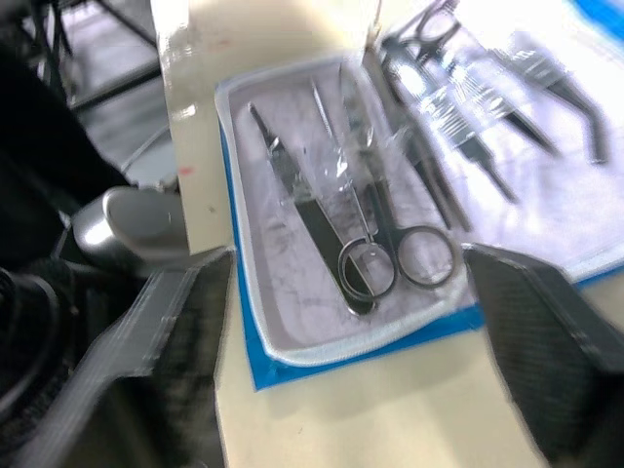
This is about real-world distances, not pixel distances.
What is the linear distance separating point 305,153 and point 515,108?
0.09 meters

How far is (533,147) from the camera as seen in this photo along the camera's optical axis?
15.2 cm

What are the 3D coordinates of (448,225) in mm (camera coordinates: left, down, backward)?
(-53, -2, -146)

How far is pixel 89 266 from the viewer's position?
349mm

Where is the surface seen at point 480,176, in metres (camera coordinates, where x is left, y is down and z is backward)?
(-0.068, -0.021, -0.153)

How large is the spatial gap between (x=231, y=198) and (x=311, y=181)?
39mm

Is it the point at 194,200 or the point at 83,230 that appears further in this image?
the point at 83,230

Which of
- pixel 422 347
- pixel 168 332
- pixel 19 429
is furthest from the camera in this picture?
pixel 19 429

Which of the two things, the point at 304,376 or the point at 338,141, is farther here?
the point at 338,141

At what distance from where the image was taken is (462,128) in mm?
167

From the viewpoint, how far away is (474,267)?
10.2 cm

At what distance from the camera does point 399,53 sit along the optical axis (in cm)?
20.2

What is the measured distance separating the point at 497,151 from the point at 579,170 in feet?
0.10

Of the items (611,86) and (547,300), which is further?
(611,86)

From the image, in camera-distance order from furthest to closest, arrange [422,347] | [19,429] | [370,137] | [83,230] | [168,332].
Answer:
[83,230] > [19,429] > [370,137] > [422,347] > [168,332]

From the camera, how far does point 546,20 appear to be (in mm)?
185

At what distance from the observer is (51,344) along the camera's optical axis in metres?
0.26

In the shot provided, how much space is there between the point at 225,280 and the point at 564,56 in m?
0.18

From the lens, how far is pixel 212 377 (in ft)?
0.27

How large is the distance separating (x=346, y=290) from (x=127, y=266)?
27.6 cm

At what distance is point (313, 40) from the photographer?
228 mm

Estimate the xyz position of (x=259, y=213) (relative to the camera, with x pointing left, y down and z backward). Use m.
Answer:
(0.023, -0.008, -0.171)

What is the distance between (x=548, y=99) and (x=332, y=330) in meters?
0.13
